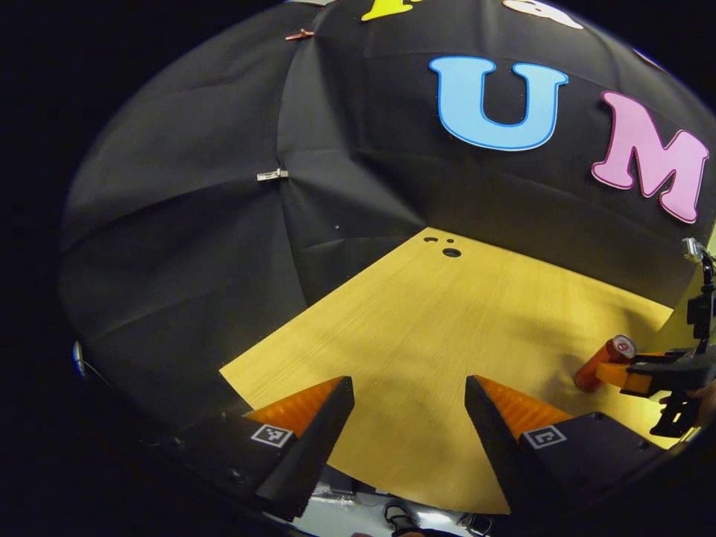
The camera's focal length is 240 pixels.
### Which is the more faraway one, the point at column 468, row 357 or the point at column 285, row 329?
Of the two, the point at column 468, row 357 and the point at column 285, row 329, the farther is the point at column 285, row 329.

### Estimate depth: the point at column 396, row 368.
The z-distance from the camera to the point at column 396, row 368 is 319 mm.

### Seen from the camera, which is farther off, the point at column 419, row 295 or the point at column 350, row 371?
As for the point at column 419, row 295 and the point at column 350, row 371, the farther away is the point at column 419, row 295.

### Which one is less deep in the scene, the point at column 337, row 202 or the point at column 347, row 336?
Of the point at column 337, row 202 and the point at column 347, row 336, the camera is closer to the point at column 347, row 336.

